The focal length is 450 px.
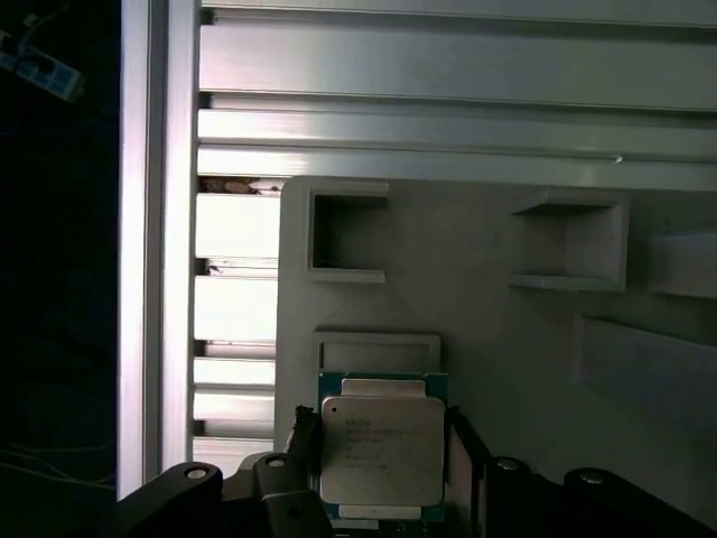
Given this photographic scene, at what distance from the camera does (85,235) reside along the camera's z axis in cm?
103.1

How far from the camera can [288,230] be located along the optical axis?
208mm

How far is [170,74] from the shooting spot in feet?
0.691

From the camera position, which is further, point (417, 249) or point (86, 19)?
point (86, 19)

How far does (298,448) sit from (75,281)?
3.658 feet

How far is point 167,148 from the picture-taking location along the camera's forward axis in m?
0.212

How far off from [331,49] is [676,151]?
0.174 metres

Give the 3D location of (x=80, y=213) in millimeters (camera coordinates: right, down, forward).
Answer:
(-645, -149, 1028)

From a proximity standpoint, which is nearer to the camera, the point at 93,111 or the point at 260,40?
the point at 260,40

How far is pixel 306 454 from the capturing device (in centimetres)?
12.2

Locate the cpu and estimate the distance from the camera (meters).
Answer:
(379, 447), 0.151 meters

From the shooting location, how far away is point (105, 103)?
1018mm

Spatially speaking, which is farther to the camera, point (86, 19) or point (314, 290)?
point (86, 19)

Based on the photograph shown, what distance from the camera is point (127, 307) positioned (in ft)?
0.700

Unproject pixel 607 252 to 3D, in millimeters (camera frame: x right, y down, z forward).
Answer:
(100, -10, 175)

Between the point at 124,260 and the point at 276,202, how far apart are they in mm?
78

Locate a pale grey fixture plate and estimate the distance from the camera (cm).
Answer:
(482, 335), 20.9 cm

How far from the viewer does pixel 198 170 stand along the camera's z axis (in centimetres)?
21.3

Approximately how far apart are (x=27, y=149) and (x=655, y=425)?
4.158 ft
